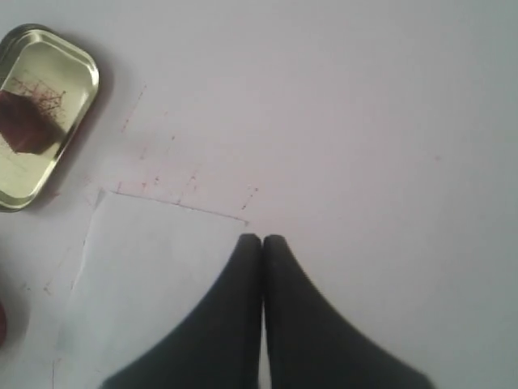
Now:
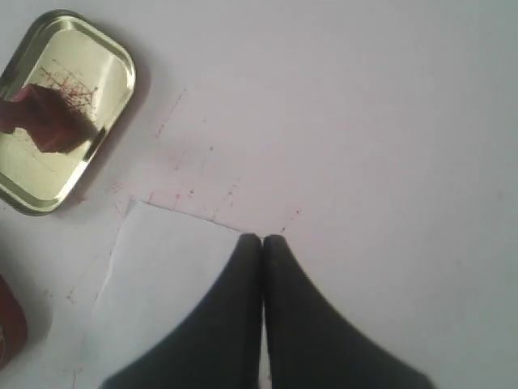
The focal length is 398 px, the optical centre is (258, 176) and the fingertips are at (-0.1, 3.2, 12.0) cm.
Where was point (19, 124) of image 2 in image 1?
out of view
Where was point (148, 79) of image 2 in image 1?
[112, 81]
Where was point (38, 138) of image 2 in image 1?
[12, 139]
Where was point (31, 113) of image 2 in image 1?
[4, 116]
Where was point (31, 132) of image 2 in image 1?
[6, 135]
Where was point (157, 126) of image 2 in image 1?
[122, 121]
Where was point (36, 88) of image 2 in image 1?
[8, 95]
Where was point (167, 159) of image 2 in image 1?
[133, 150]
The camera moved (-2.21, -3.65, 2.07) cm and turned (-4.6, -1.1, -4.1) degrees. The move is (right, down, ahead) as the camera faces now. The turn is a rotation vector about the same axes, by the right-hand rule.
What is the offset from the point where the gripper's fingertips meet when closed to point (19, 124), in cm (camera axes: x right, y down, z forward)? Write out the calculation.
Match in image 1: out of view, so can't triangulate
Depth ≈ 26.4 cm
Right of the camera ≈ -15.7 cm
Down from the camera ≈ -3.4 cm
Offset = (right, down, depth) - fingertips = (-15.7, -3.4, 26.4) - (-0.1, 3.2, 12.0) = (-15.6, -6.6, 14.4) cm
Between the fingers? no
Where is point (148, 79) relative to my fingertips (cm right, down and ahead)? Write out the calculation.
Match in image 1: (112, 81)
Lens distortion: small
Corrected for the turn = (112, 81) rotated by (4.6, 1.1, 4.1) degrees = (126, 37)
Shift in y = 37 - 79 = -42 px
Pixels from centre = 37 - 176 = -139 px
Depth = (focal length × move down - pixels from centre × move ahead) / shift = (398 × (-3.65) - (-139) × 2.07) / (-42) = (-1452.7 - (-287.73)) / (-42) = -1164.97 / (-42) = 27.7 cm
Right of the camera = (x - centre x) × depth / focal length = (148 - 258) × 27.7 / 398 = -7.7 cm
Down from the camera = (y - centre y) × depth / focal length = (79 - 176) × 27.7 / 398 = -6.8 cm
Offset = (right, down, depth) - fingertips = (-7.7, -6.8, 27.7) - (-0.1, 3.2, 12.0) = (-7.6, -10.0, 15.7) cm
Between the fingers? no
